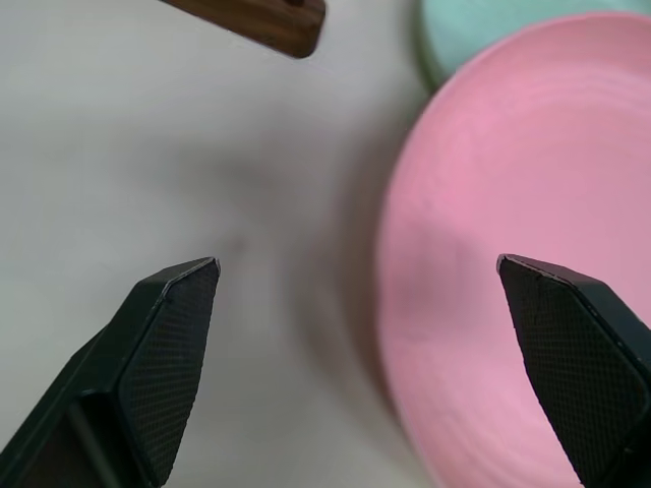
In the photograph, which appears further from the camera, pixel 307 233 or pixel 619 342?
pixel 307 233

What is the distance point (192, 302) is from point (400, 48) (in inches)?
6.81

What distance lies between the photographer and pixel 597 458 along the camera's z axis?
6.5 centimetres

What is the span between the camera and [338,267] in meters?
0.155

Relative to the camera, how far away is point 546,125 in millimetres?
166

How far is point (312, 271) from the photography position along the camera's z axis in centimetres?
15.3

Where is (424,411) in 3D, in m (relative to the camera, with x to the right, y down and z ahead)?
(0.036, 0.058, 0.138)

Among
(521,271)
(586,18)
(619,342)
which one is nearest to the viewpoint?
(619,342)

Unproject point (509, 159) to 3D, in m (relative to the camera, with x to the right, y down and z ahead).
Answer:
(0.077, -0.034, 0.161)

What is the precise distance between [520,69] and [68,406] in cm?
16.7

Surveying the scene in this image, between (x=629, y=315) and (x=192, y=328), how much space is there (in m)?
0.080

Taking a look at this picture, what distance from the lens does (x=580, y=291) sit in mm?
72

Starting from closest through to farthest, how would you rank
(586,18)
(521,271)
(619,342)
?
(619,342)
(521,271)
(586,18)

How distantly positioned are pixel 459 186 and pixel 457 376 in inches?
2.76

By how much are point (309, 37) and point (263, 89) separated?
0.030 m

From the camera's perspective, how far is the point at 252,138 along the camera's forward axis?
16.5 centimetres

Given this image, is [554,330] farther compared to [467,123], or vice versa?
[467,123]

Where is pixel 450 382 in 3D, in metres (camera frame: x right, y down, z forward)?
(0.046, 0.049, 0.141)

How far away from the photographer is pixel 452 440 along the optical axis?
5.45 inches

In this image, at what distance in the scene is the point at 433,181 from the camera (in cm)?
14.4

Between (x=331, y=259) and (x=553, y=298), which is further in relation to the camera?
(x=331, y=259)

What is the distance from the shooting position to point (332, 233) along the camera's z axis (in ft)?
0.524
